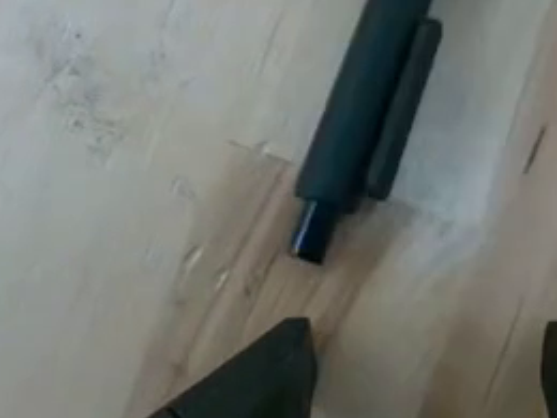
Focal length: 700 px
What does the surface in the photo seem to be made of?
Wood
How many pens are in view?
One pen
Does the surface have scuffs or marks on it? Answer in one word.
Yes
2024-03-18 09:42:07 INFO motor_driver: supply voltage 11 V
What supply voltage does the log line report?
11 V
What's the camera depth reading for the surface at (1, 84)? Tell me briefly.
Estimated at 4.6 inches.
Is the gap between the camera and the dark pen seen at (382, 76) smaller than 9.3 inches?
yes
